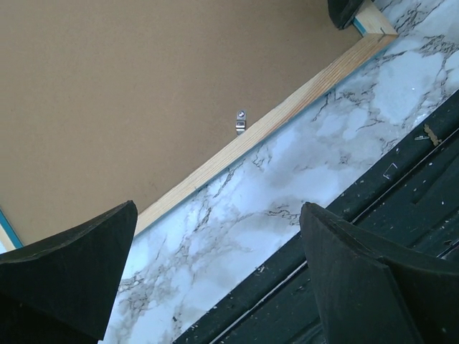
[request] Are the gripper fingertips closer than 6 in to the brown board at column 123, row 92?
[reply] No
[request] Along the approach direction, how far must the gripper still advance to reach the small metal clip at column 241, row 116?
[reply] I'd say 11.7 cm.
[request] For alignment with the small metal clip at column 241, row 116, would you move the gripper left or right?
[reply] Pretty sure it's right.
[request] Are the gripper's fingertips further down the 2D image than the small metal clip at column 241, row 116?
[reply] Yes.
